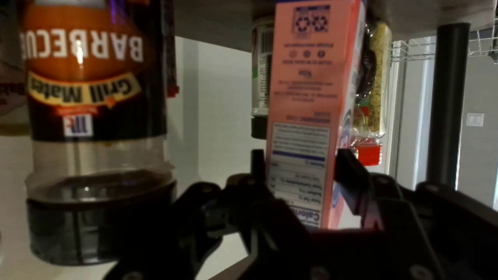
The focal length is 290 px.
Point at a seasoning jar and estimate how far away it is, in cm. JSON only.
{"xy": [263, 25], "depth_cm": 27.6}
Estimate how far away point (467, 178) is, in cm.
254.3
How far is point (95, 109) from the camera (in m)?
0.092
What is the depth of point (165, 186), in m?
0.111
